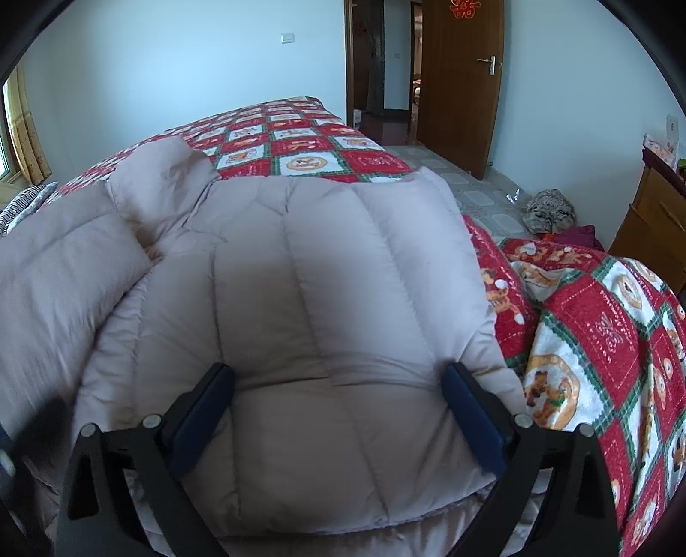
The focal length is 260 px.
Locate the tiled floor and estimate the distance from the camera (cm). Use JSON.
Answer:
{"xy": [493, 203], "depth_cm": 134.6}

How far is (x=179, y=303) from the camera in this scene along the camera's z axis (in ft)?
0.385

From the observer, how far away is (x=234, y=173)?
0.301 m

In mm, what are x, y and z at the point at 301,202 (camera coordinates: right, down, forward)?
(-25, -66, 182)

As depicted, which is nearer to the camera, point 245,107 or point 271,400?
point 271,400

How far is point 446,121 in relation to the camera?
167.4cm

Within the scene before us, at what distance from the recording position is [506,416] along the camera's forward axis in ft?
0.205

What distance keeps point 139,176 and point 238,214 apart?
3.91 inches

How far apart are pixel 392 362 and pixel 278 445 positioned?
0.177 ft

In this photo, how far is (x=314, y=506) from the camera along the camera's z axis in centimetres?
6.5

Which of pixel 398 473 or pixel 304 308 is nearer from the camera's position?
pixel 398 473

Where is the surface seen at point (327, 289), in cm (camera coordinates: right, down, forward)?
(-0.4, -0.1, 12.1)

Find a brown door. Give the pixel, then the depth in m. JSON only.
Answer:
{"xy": [459, 86], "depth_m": 1.346}

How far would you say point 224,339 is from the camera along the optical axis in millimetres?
109

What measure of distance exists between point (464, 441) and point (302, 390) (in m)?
0.065

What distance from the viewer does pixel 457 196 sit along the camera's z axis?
4.544 feet

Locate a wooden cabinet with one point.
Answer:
(648, 223)

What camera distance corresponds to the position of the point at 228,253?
0.147m

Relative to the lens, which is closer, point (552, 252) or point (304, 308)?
point (304, 308)

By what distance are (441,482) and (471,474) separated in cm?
1.2
